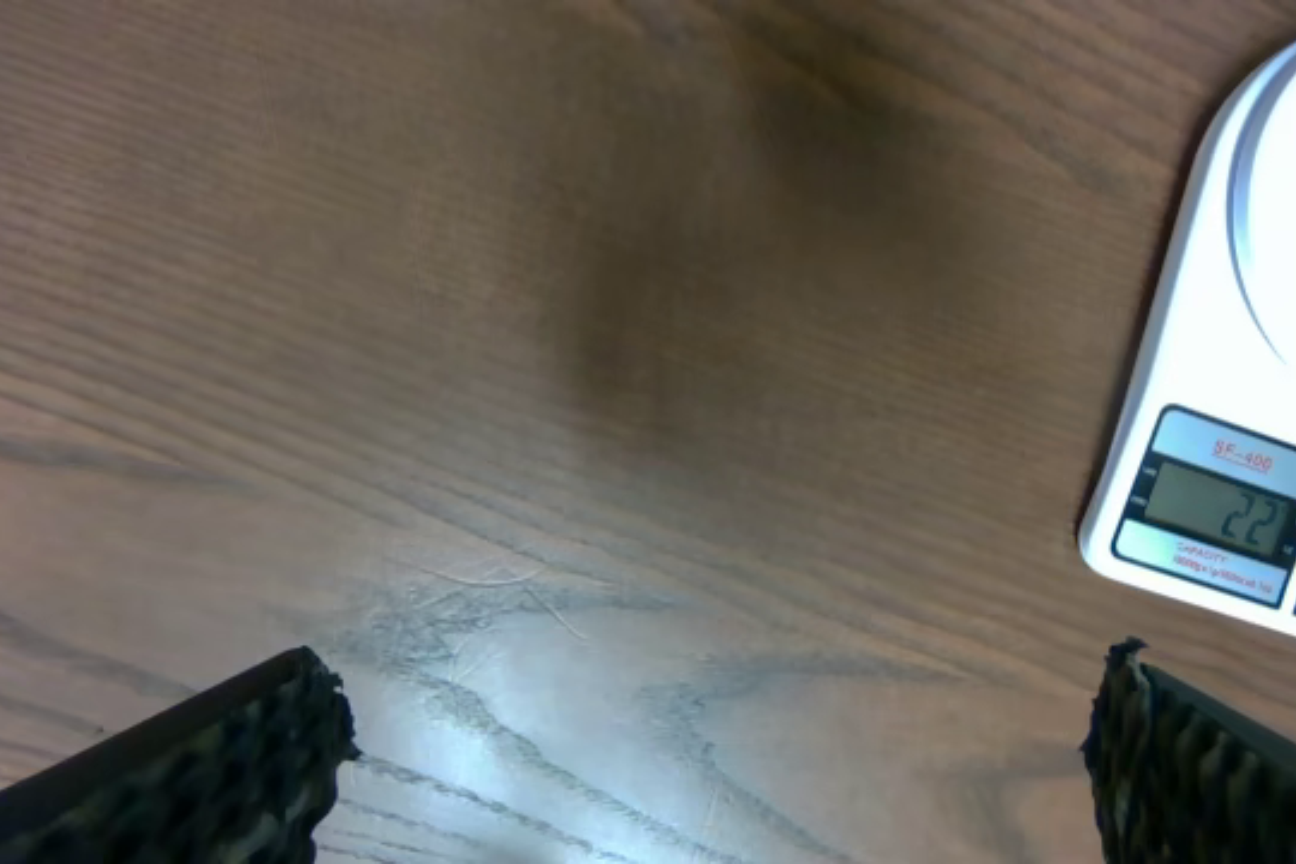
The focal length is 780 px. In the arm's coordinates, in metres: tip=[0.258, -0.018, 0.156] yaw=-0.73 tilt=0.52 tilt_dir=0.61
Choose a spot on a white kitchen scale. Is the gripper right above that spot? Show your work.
White kitchen scale: pixel (1290, 495)
Going straight down, the gripper lands at: (654, 556)
Error right in the picture ~ 0.217 m
Error up in the picture ~ 0.022 m
Picture right, in the arm's axes = (cos(yaw), sin(yaw)) = (cos(-0.73), sin(-0.73)) = (0.745, -0.667)
Picture up, in the arm's axes = (-sin(yaw), cos(yaw)) = (0.667, 0.745)
Move = error right * picture right + error up * picture up = 0.217 * (0.745, -0.667) + 0.022 * (0.667, 0.745) = (0.176, -0.128) m
Goal = tip + move = (0.258, -0.018) + (0.176, -0.128) = (0.434, -0.146) m
Length of the move = sqrt(0.176**2 + (-0.128)**2) = 0.218 m
Lined up (within 0.02 m)? 0.218 >= 0.02, so no
